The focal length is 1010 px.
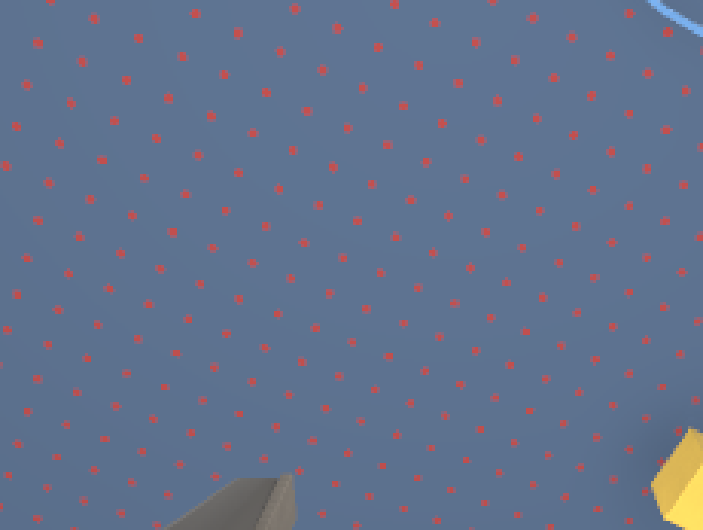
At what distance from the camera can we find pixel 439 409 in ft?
1.44

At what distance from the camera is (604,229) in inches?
16.14

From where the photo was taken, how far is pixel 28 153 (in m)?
0.42

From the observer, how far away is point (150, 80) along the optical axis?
41.2 cm
